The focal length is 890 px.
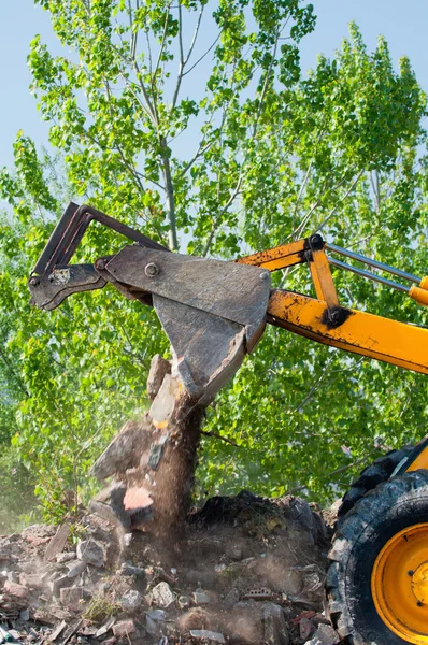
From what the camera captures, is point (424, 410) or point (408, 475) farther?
point (424, 410)

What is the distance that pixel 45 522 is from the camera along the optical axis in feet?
28.5

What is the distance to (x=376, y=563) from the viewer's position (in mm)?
5219

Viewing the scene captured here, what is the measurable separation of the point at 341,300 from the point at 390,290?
878 millimetres

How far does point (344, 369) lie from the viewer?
42.4 ft

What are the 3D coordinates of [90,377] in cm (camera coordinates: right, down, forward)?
(-151, 68, 1089)

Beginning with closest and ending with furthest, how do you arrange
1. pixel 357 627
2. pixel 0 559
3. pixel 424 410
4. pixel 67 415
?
pixel 357 627
pixel 0 559
pixel 67 415
pixel 424 410

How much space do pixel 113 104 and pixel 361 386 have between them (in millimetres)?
5449

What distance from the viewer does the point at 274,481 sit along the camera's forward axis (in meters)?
12.2

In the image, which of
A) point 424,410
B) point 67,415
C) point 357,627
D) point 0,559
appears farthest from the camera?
point 424,410

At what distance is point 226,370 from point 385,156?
29.0ft

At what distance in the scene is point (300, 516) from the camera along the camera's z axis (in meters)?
6.88

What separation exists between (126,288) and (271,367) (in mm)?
6632

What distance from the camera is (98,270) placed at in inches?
232

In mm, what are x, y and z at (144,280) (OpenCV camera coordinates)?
(-455, -279, 5828)

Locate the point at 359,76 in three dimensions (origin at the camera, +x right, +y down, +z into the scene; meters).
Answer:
(2.95, -4.98, 18.00)

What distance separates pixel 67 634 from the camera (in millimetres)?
5551

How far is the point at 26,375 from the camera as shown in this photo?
10.4 m

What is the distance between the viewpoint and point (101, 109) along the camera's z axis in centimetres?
1198

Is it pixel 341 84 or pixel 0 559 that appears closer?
pixel 0 559

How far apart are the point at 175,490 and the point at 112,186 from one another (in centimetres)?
634

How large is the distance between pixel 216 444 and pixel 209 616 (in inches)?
234

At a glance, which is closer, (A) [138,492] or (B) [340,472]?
(A) [138,492]
